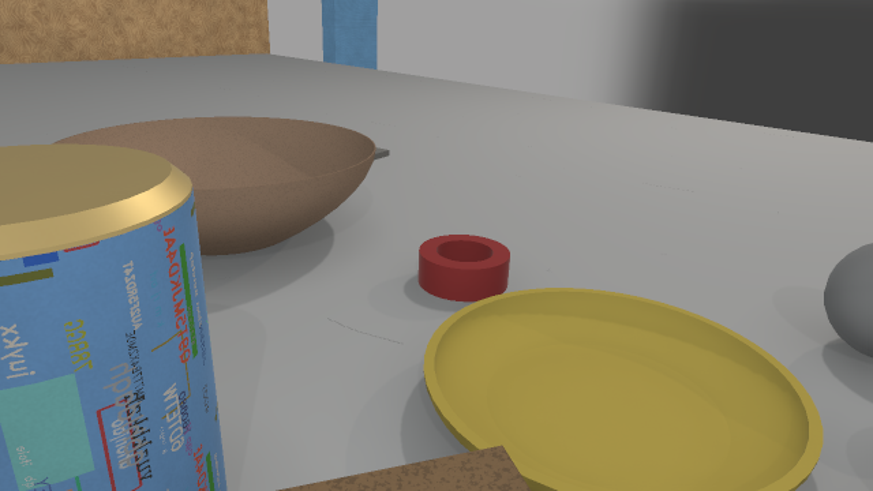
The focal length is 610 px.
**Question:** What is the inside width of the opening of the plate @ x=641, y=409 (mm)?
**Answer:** 136

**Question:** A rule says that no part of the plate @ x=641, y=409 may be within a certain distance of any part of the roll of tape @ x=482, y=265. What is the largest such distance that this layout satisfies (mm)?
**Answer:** 29

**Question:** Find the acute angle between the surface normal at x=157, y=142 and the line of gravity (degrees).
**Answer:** 60

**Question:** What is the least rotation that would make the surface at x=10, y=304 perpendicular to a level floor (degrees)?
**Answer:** 0

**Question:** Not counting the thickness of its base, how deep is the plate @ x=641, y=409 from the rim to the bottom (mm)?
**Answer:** 17

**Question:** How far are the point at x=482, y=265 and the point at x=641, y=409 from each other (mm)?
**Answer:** 115

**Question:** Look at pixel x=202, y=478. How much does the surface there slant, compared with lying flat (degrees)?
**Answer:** 90

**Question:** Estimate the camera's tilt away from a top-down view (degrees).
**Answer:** 68

